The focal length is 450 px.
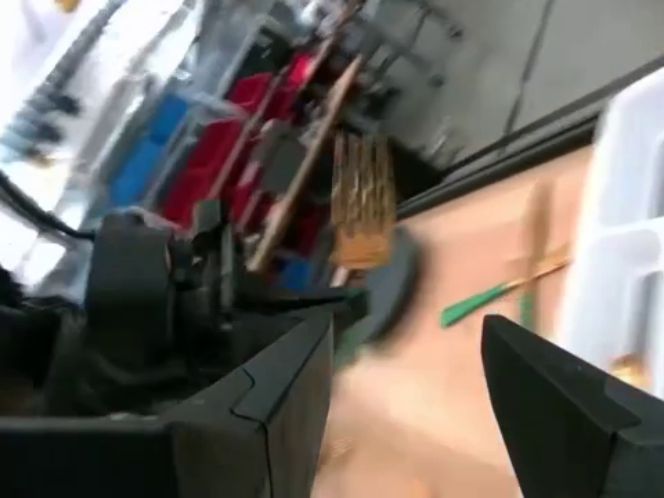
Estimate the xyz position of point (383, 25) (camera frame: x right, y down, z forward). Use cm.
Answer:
(45.1, -192.3, 381.8)

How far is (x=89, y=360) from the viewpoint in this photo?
9.11 inches

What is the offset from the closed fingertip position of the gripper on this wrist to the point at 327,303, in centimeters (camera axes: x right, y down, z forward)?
(-2.1, 1.3, 15.7)

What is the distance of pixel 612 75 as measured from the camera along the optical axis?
1.796 meters

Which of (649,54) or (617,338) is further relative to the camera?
(649,54)

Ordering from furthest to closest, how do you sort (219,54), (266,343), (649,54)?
(219,54)
(649,54)
(266,343)

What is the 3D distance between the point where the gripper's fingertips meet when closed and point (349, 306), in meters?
0.152

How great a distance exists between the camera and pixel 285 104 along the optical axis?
12.663 ft

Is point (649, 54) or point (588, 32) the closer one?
point (649, 54)

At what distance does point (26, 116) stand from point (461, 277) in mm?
4120

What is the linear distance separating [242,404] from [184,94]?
4.096 metres

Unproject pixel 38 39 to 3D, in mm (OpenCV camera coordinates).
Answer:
(-2178, -1560, 3481)

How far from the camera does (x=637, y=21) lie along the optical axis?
5.913 ft

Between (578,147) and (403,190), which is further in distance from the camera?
(403,190)

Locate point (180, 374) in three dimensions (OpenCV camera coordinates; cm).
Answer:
(-7.7, 6.4, 23.5)

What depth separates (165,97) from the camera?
3684 mm

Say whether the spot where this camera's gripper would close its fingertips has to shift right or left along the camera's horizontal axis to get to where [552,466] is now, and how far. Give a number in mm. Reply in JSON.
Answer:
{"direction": "right", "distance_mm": 18}

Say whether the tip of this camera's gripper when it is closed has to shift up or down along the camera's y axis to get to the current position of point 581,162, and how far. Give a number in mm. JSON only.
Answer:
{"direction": "up", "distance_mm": 102}

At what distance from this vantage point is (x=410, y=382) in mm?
510

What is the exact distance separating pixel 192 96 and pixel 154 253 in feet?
12.748

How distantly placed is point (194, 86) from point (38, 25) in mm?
1121

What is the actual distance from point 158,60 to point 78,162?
1.078m

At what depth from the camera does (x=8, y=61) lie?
331.6 cm

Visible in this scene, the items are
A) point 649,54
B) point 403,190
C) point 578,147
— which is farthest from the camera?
point 403,190

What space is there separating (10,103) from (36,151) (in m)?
0.390

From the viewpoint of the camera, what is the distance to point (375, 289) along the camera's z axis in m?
0.689

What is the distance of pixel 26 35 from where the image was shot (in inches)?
133.01
